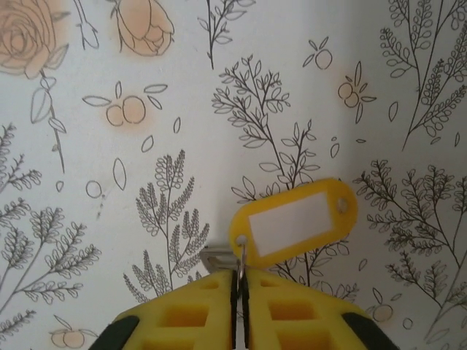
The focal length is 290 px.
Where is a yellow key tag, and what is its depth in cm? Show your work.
Pixel: (287, 224)
Edge pixels: (230, 245), (355, 197)
Size in the image = √((355 - 230)² + (245 - 197)²) = 134 px
Physical size ≈ 4.9 cm
Distance = focal length × physical size / size in the image = 290 × 4.9 / 134 = 10.6 cm
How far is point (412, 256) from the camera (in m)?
0.115
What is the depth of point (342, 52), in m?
0.091
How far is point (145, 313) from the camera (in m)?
0.064
